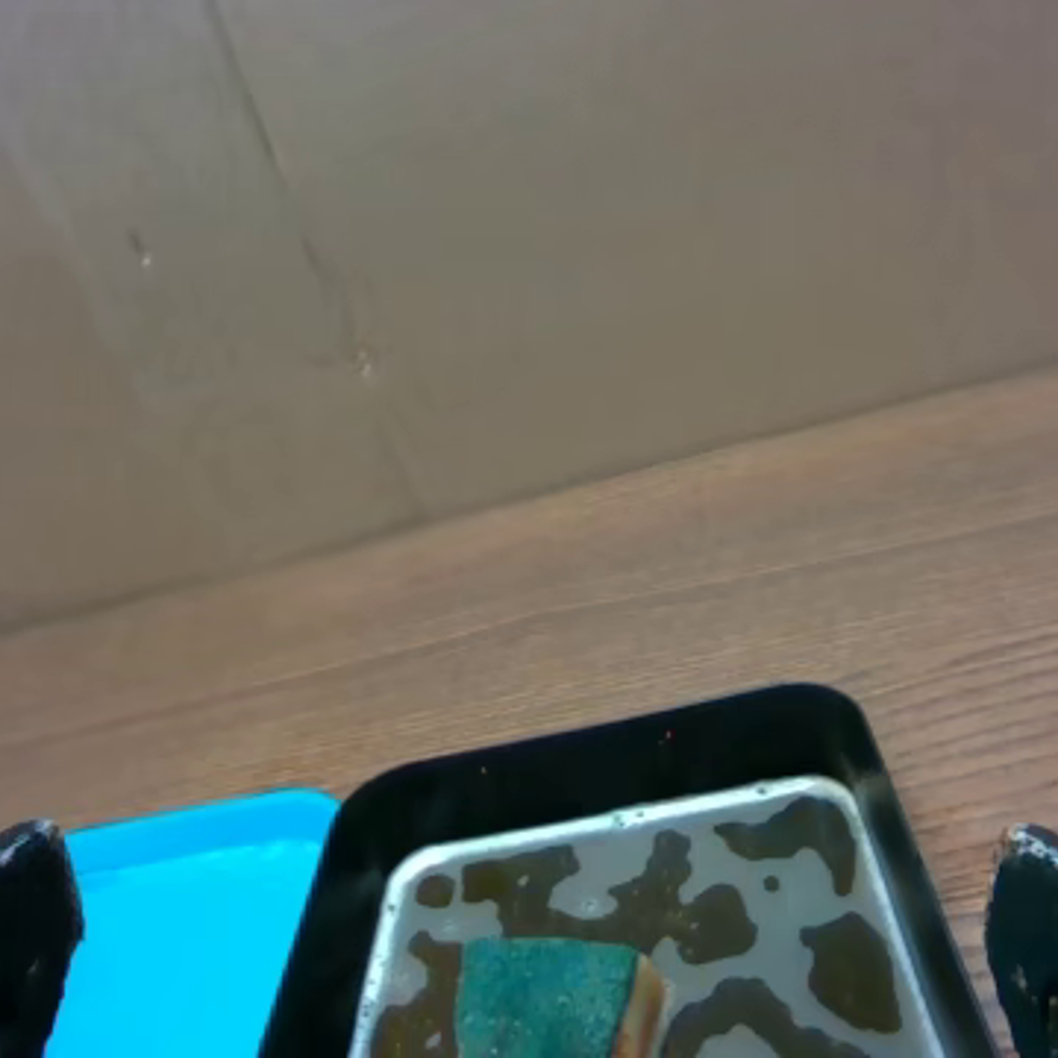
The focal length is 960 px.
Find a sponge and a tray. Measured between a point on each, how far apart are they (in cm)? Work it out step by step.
Sponge: pixel (556, 997), depth: about 25.7 cm
Tray: pixel (780, 736), depth: about 32.5 cm
Gap in the image plane: about 9.6 cm
Depth gap = 32.5 - 25.7 = 6.8 cm
Total distance = sqrt(gap in the image plane^2 + depth gap^2) = sqrt(9.6^2 + 6.8^2) = 11.8 cm
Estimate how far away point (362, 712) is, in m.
0.472
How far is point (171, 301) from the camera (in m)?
0.587
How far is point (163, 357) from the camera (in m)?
0.606
